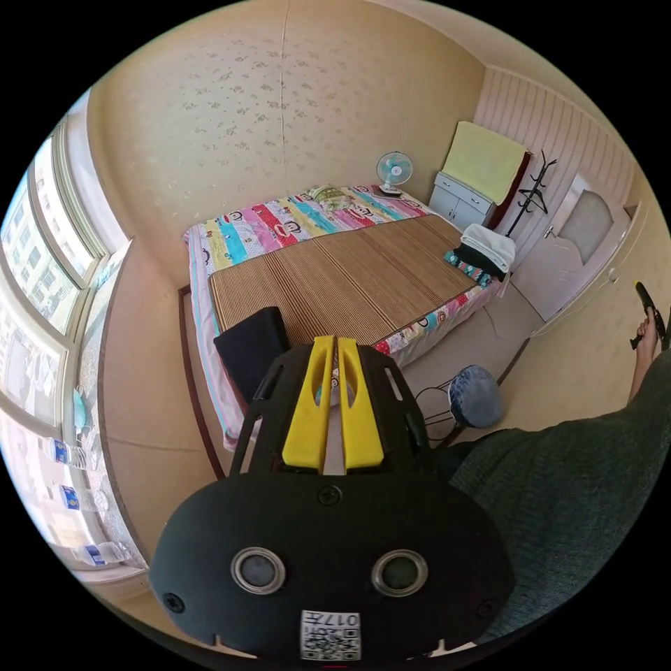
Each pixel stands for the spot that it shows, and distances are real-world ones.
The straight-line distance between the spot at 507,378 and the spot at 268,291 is 1.96 m.
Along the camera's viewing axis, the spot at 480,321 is 1.68 m out.
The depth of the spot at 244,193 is 1.20 m.
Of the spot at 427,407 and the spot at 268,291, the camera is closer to the spot at 268,291.
